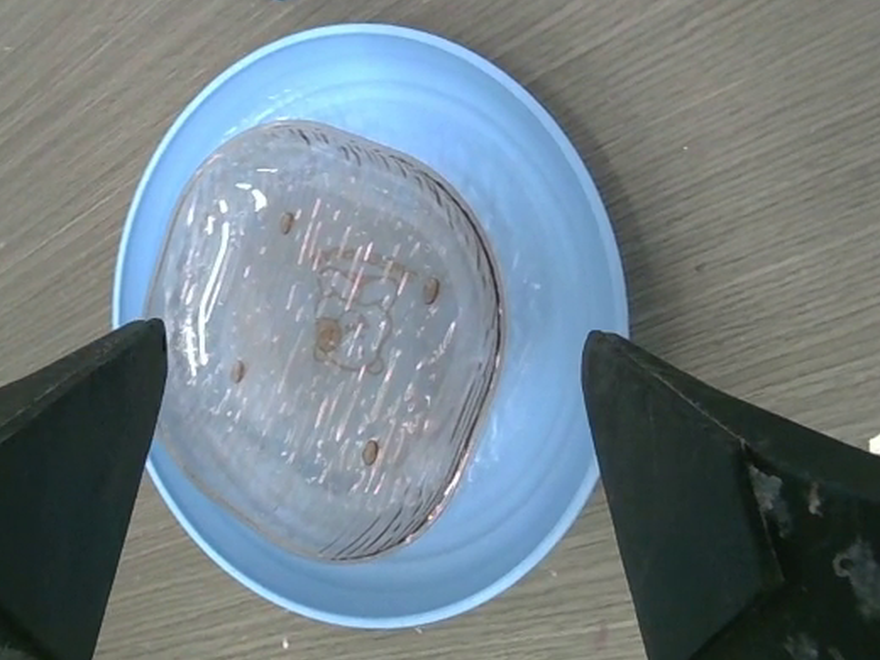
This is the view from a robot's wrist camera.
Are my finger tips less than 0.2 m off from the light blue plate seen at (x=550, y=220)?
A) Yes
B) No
A
